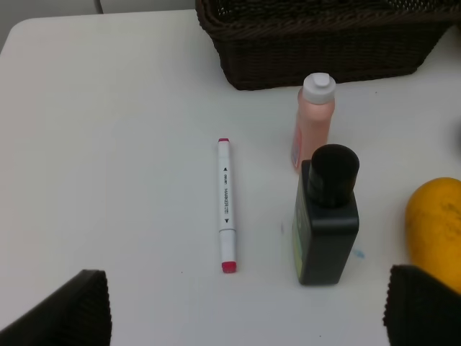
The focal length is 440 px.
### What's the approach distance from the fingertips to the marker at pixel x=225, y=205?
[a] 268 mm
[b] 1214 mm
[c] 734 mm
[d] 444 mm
a

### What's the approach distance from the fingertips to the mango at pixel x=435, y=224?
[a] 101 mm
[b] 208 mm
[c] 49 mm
b

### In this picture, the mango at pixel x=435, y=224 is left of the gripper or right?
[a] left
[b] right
b

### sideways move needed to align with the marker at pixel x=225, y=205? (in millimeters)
left 10 mm

